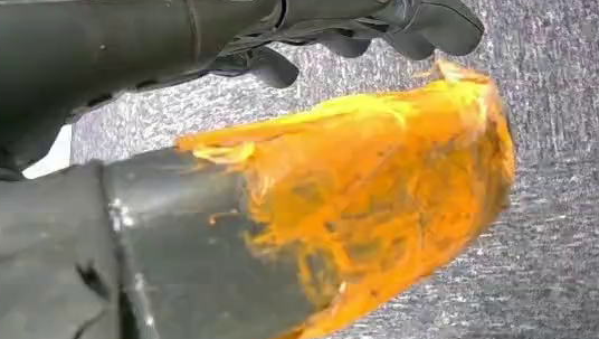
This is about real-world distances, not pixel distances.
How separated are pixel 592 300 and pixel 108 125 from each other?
1.074 metres

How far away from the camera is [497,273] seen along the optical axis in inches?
22.43

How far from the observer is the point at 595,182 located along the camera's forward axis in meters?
0.504

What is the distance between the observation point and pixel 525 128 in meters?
0.563

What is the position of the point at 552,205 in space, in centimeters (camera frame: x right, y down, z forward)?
(29.9, 4.2, 53.3)

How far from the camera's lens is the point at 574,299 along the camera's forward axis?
1.663 feet

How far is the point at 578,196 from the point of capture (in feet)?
1.688

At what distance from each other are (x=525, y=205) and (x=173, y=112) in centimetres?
73.5

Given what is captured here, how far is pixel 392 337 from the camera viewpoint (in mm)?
663

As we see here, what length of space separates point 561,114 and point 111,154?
3.238 feet

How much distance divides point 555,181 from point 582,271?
0.107m

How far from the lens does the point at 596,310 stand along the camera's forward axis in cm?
49.2

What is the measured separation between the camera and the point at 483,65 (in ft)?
1.990

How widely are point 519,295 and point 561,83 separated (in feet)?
0.857

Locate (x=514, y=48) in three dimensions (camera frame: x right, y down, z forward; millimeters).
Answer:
(273, -153, 580)

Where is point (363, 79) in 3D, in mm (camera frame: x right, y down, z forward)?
(98, -134, 716)

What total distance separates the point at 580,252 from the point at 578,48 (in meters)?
0.238

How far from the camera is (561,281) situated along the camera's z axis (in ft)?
1.701
